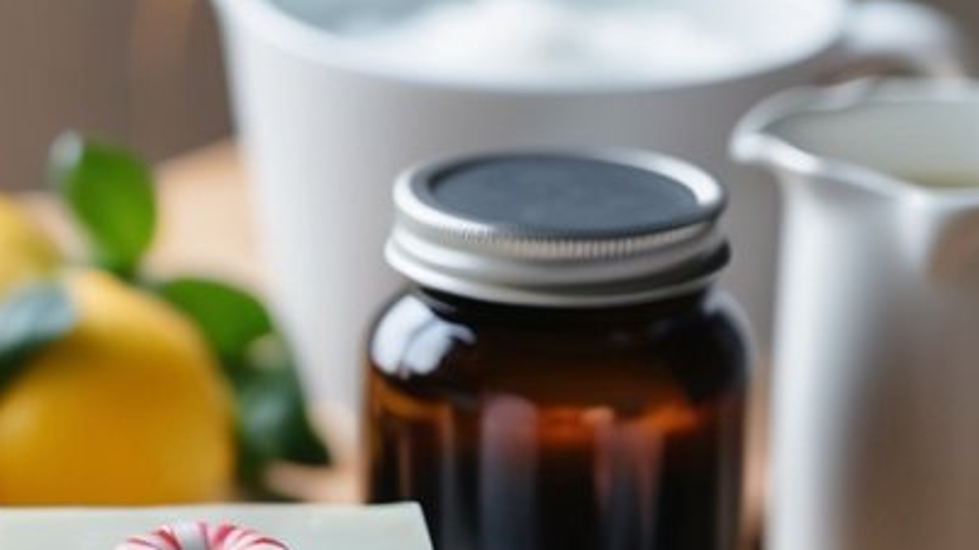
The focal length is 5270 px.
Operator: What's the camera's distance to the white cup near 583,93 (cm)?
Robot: Approx. 121.9 centimetres
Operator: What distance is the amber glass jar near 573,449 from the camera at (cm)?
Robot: Approx. 107.6 centimetres
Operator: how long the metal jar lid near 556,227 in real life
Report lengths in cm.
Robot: Approx. 6.8 centimetres
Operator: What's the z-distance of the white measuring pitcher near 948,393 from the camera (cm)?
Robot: Approx. 113.6 centimetres
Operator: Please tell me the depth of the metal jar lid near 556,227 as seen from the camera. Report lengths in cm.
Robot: Approx. 106.6 centimetres
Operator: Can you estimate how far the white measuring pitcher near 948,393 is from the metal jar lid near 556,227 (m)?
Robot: Approx. 0.118 metres
